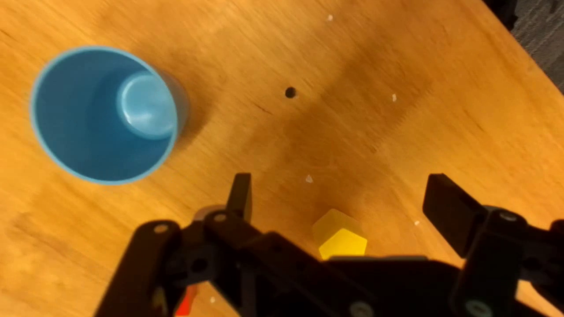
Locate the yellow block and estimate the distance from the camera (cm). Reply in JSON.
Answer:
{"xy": [343, 243], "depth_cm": 26.9}

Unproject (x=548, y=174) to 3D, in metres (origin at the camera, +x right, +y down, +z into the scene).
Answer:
(0.249, 0.013, 0.304)

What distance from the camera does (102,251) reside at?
296 millimetres

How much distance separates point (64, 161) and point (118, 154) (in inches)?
1.65

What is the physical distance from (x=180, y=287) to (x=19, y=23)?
0.265m

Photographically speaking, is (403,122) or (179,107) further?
(403,122)

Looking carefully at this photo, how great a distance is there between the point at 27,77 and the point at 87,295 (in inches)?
7.90

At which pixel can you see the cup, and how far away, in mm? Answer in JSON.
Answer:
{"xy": [71, 119], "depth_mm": 210}

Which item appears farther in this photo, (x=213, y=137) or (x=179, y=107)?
(x=213, y=137)

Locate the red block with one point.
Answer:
(187, 301)

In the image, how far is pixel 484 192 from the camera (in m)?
0.305

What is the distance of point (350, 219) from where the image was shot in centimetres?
29.5

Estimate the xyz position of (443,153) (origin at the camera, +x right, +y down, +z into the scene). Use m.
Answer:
(0.145, -0.006, 0.292)

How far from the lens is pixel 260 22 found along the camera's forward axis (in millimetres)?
257

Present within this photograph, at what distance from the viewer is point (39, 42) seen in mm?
254

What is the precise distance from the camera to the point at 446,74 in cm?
27.5

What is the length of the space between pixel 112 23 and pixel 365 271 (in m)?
0.265

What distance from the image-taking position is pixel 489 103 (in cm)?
28.3

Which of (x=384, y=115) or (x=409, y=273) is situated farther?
(x=384, y=115)

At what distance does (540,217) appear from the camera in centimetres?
31.5
